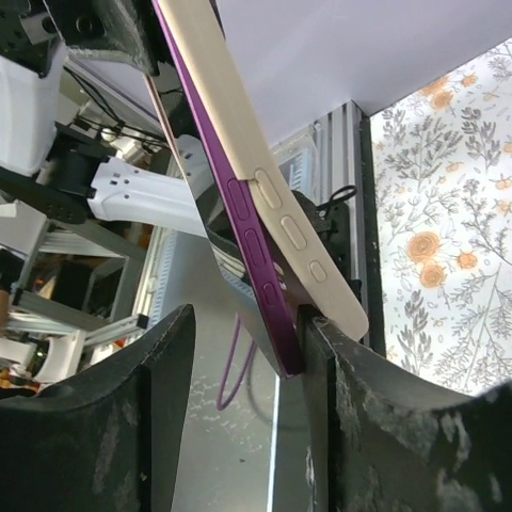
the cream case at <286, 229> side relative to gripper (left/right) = right
